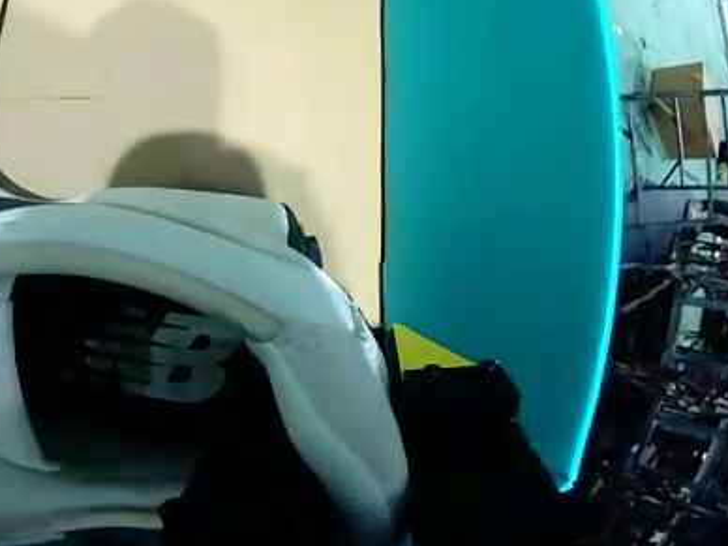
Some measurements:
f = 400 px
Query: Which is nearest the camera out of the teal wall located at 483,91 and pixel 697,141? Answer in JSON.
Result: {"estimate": "teal wall located at 483,91"}
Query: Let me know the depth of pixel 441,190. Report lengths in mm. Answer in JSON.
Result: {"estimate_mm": 169}
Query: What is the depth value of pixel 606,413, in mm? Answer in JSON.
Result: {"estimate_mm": 1931}
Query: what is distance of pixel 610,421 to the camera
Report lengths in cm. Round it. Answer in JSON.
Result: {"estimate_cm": 190}
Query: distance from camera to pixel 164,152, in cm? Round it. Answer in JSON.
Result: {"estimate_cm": 16}
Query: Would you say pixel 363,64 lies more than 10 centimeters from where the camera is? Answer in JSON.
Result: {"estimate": true}
